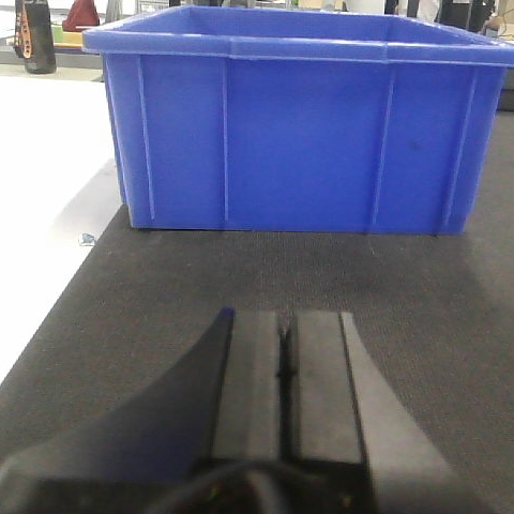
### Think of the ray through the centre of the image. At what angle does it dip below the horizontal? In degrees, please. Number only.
27

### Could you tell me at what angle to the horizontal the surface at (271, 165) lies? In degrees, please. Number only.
85

